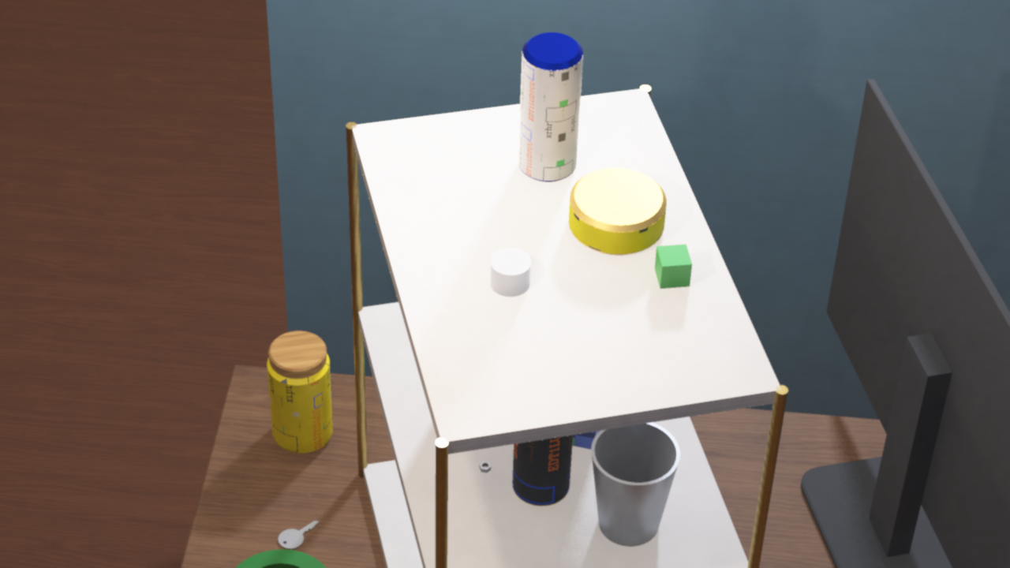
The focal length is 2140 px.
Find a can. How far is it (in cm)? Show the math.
Location: (550, 106)
Opposite edges: (547, 182), (553, 33)
Size in pixels = sqrt((553 - 547)^2 + (182 - 33)^2) = 149 px
Actual size: about 13.9 cm
Distance = focal length * actual size / size in pixels = 2140 * 13.9 / 149 = 199.6 cm
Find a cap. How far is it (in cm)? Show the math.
Location: (510, 272)
Opposite edges: (510, 248), (510, 297)
Size in pixels = 297 - 248 = 49 px
Actual size: about 4.2 cm
Distance = focal length * actual size / size in pixels = 2140 * 4.2 / 49 = 183.4 cm
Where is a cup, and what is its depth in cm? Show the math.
Location: (634, 463)
Opposite edges: (595, 489), (672, 481)
Size in pixels = sqrt((672 - 595)^2 + (489 - 481)^2) = 77 px
Actual size: about 6.9 cm
Distance = focal length * actual size / size in pixels = 2140 * 6.9 / 77 = 191.8 cm
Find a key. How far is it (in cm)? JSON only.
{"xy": [294, 536], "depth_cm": 224.3}
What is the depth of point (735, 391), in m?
1.74
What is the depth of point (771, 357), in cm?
281.9
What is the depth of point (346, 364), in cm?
290.5
